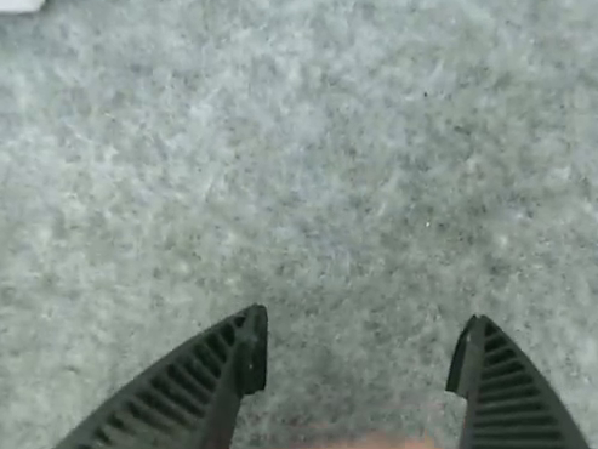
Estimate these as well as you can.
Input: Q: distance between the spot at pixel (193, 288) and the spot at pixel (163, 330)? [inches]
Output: About 0.5 inches apart.
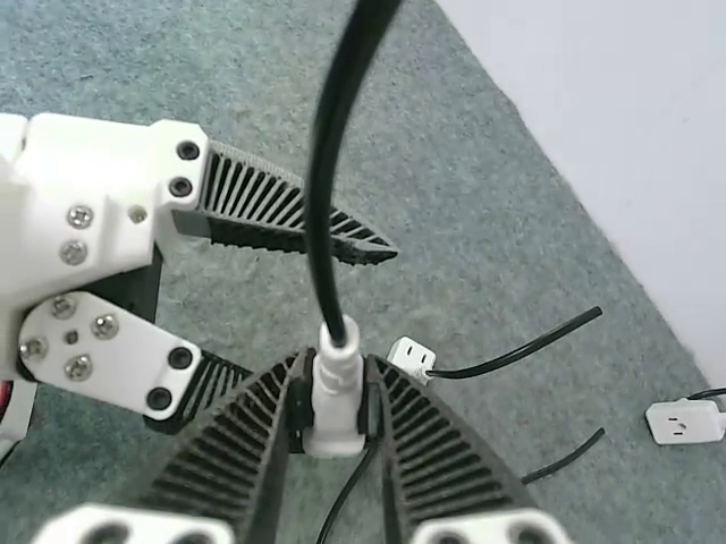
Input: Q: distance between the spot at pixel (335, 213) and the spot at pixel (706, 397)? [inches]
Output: About 18.6 inches apart.
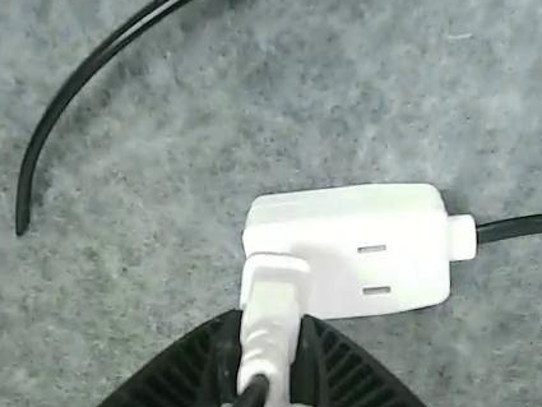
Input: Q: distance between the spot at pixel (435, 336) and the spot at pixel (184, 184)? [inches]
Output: About 3.4 inches apart.
